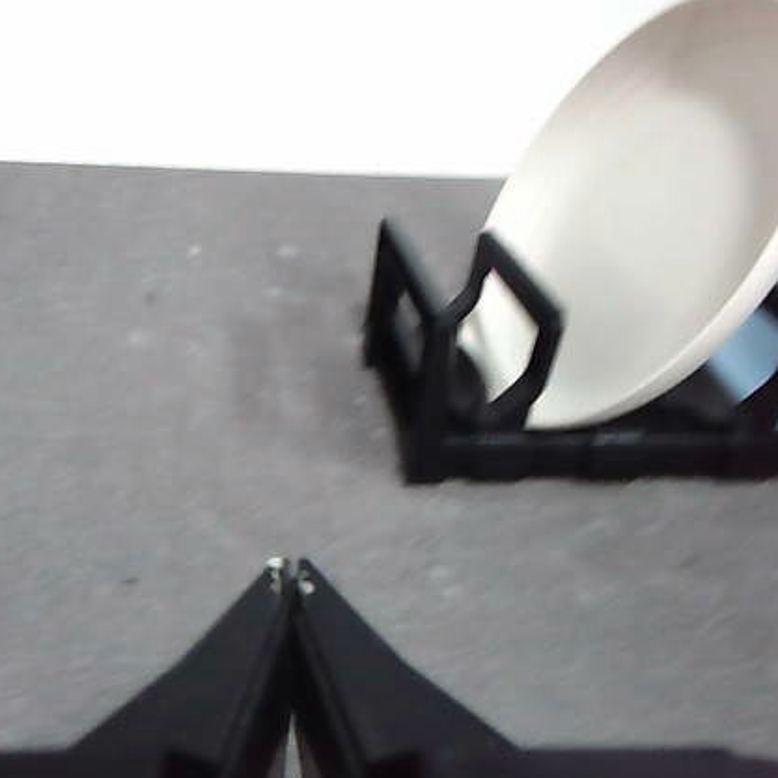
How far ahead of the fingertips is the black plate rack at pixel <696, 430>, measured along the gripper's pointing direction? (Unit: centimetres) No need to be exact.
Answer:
25 centimetres
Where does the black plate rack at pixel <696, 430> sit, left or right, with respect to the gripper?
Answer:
right
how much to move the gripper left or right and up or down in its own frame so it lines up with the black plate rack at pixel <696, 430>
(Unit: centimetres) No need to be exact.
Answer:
right: 19 centimetres; down: 7 centimetres
